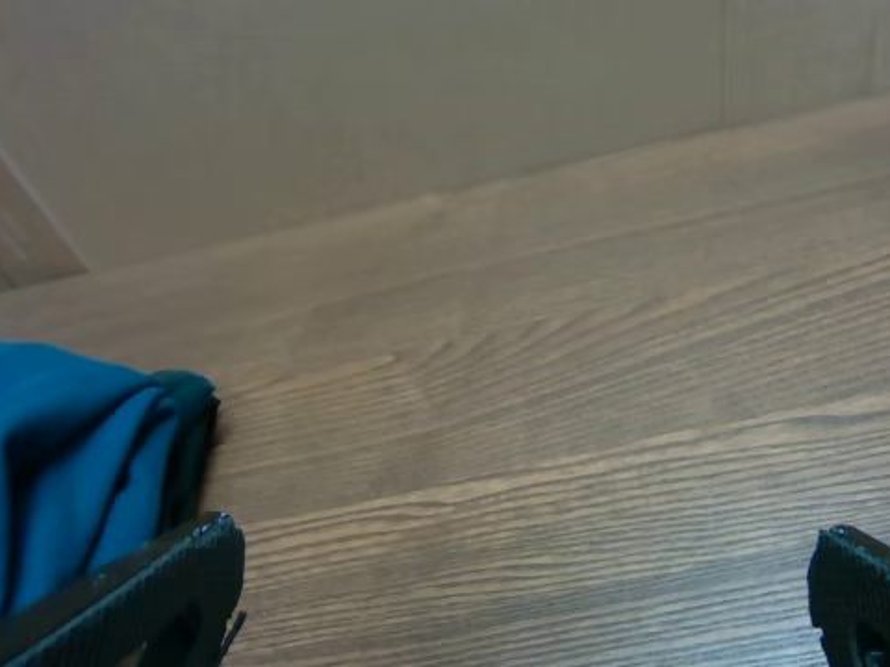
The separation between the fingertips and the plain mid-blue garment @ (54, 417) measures 25.4 centimetres.
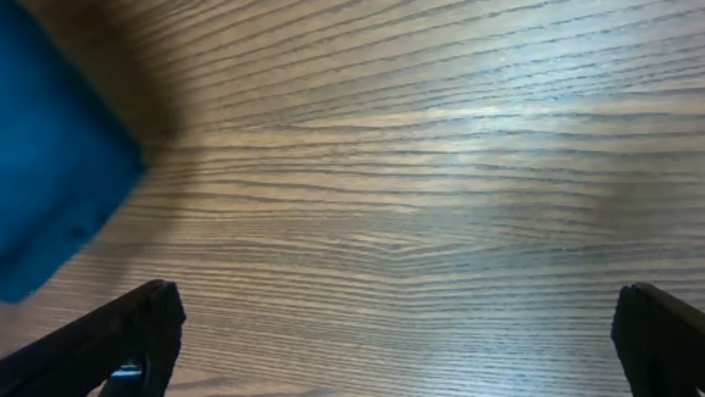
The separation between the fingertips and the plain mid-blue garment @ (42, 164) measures 23.6 centimetres.
